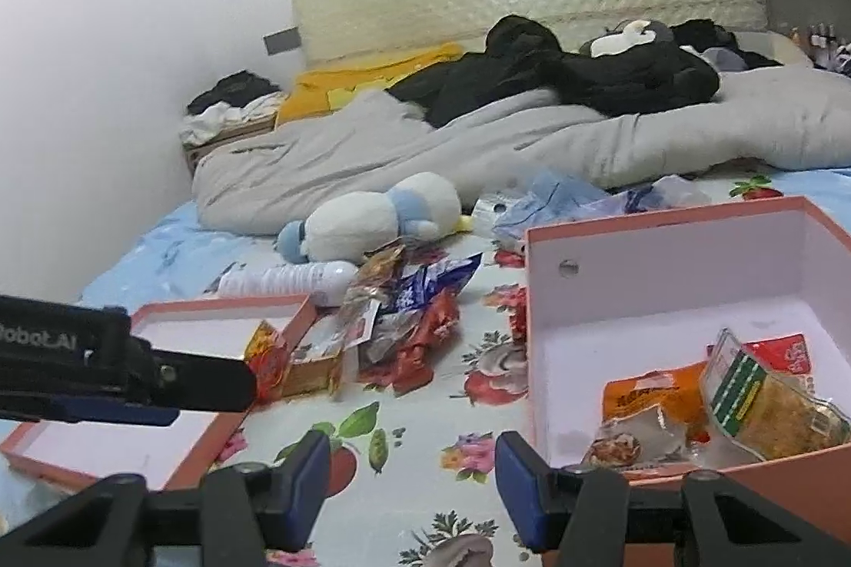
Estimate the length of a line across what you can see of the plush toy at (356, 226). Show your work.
Actual size ≈ 27.0 cm
Endpoints: (277, 249), (458, 198)
Size in the image = √((458 − 277)² + (249 − 198)²) = 188 px
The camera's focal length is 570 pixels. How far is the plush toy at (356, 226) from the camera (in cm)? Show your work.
Depth = focal length × actual size ÷ size in the image = 570 × 27.0 ÷ 188 = 81.9 cm
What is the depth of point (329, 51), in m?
2.131
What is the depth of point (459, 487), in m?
0.445
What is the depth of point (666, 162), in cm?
82.6
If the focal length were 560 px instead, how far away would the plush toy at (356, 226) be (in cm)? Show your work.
Depth = focal length × actual size ÷ size in the image = 560 × 27.0 ÷ 188 = 80.4 cm
